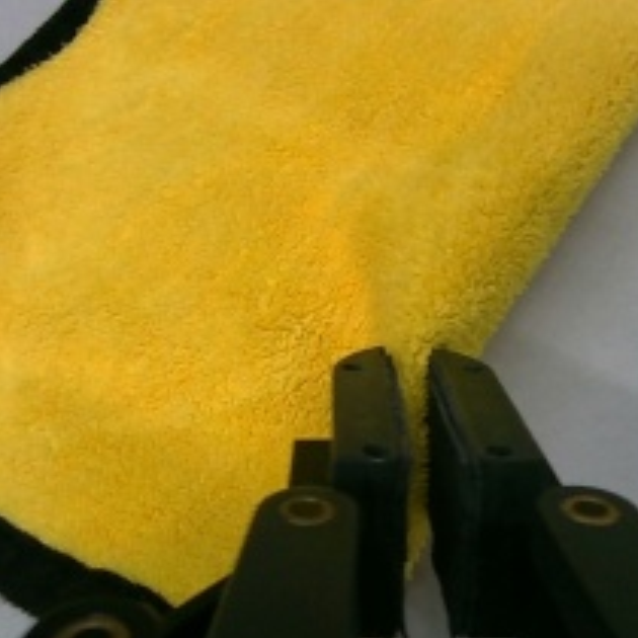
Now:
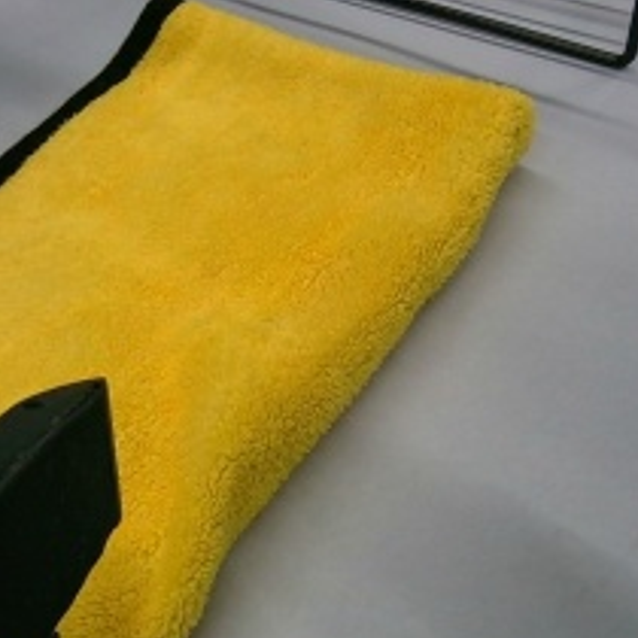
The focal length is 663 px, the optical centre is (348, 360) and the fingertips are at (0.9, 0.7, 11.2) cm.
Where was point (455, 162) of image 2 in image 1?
out of view
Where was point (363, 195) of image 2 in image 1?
[541, 6]
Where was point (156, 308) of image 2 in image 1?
[302, 173]
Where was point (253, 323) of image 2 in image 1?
[426, 170]
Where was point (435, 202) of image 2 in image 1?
out of view
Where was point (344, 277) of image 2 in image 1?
[537, 93]
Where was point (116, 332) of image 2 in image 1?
[263, 205]
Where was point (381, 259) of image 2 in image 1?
[587, 68]
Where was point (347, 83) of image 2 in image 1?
out of view
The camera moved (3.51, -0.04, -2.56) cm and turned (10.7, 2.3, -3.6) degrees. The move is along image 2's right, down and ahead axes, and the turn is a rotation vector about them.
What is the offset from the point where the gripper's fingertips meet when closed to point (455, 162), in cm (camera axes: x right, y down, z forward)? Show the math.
In image 1: out of view, so can't triangulate
Estimated depth ~ 17.8 cm
Right of the camera = (x - centre x) * depth / focal length = (455 - 348) * 17.8 / 663 = 2.9 cm
Down from the camera = (y - centre y) * depth / focal length = (162 - 360) * 17.8 / 663 = -5.3 cm
From the fingertips = (right, down, depth) - fingertips = (2.9, -5.3, 17.8) - (0.9, 0.7, 11.2) = (2.0, -6.0, 6.6) cm
If I closed now, would that point be between the fingertips? no
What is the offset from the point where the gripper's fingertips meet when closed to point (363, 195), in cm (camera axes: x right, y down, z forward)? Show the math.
In image 1: (541, 6)
Lens distortion: small
With the camera's turn undone = (541, 6) rotated by (-10.7, -2.3, 3.6) degrees = (516, 166)
Shift in x = 516 - 363 = 153 px
Pixels from centre = 516 - 348 = 168 px
Depth = (focal length * move right - pixels from centre * move ahead) / shift = (663 * 3.51 - 168 * (-2.56)) / 153 = (2327.13 - (-430.08)) / 153 = 2757.21 / 153 = 18.0 cm
Right of the camera = (x - centre x) * depth / focal length = (363 - 348) * 18.0 / 663 = 0.4 cm
Down from the camera = (y - centre y) * depth / focal length = (195 - 360) * 18.0 / 663 = -4.5 cm
From the fingertips = (right, down, depth) - fingertips = (0.4, -4.5, 18.0) - (0.9, 0.7, 11.2) = (-0.5, -5.2, 6.8) cm
If I closed now, would that point be between the fingertips? no
